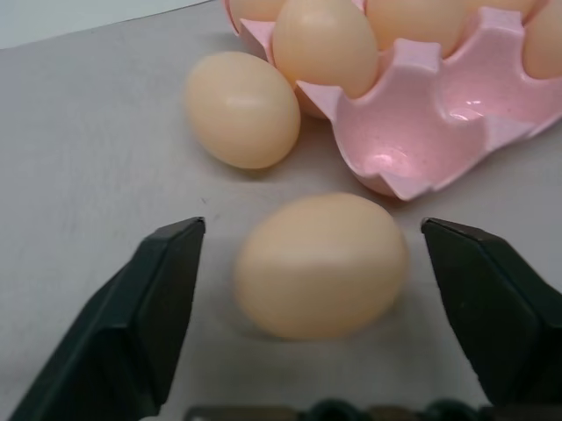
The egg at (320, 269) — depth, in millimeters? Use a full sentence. From where the picture was taken, the egg at (320, 269) is about 86 millimeters away.
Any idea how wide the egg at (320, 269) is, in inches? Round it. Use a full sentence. The breadth of the egg at (320, 269) is about 2 inches.
